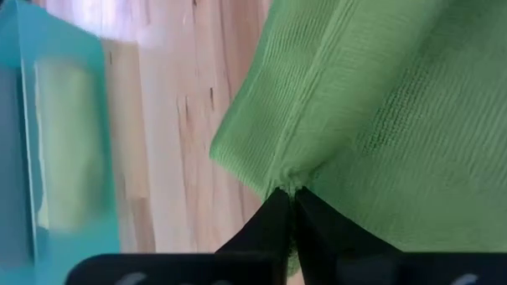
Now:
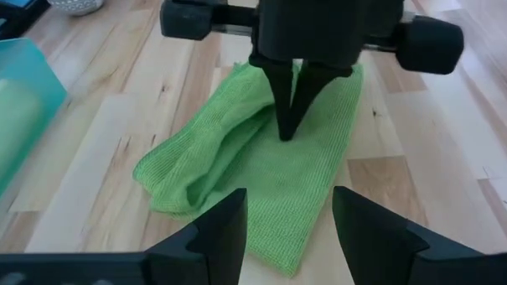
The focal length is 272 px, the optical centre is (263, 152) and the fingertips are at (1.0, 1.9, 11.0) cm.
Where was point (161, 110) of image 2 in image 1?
[204, 45]
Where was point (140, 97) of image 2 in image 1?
[172, 25]
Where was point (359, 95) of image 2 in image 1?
out of view
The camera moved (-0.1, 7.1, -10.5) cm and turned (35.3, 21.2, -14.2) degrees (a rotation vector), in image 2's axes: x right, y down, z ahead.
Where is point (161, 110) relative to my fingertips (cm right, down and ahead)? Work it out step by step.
Same point in image 1: (204, 45)
Lens distortion: small
Without the rotation = (204, 45) rotated by (-35.3, -21.2, 14.2) degrees = (100, 190)
Shift in y = 190 - 110 = 80 px
Pixels from centre = 190 - 152 = 38 px
Depth = (focal length × move down - pixels from centre × move ahead) / shift = (272 × 7.1 - 38 × (-10.5)) / 80 = (1931.2 - (-399)) / 80 = 2330.2 / 80 = 29.1 cm
Right of the camera = (x - centre x) × depth / focal length = (161 - 263) × 29.1 / 272 = -10.9 cm
Down from the camera = (y - centre y) × depth / focal length = (110 - 152) × 29.1 / 272 = -4.5 cm
From the fingertips = (right, down, depth) - fingertips = (-10.9, -4.5, 29.1) - (1.0, 1.9, 11.0) = (-11.9, -6.4, 18.1) cm
Would the fingertips close on that exact spot? no
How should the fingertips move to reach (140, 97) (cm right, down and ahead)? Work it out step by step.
Same point in image 1: (172, 25)
Lens distortion: small
Without the rotation = (172, 25) rotated by (-35.3, -21.2, 14.2) degrees = (74, 162)
Shift in x = 74 - 140 = -66 px
Pixels from centre = 74 - 263 = -189 px
Depth = (focal length × move right - pixels from centre × move ahead) / shift = (272 × (-0.1) - (-189) × (-10.5)) / (-66) = (-27.2 - 1984.5) / (-66) = -2011.7 / (-66) = 30.5 cm
Right of the camera = (x - centre x) × depth / focal length = (140 - 263) × 30.5 / 272 = -13.8 cm
Down from the camera = (y - centre y) × depth / focal length = (97 - 152) × 30.5 / 272 = -6.2 cm
From the fingertips = (right, down, depth) - fingertips = (-13.8, -6.2, 30.5) - (1.0, 1.9, 11.0) = (-14.8, -8.1, 19.5) cm
Would the fingertips close on that exact spot? no
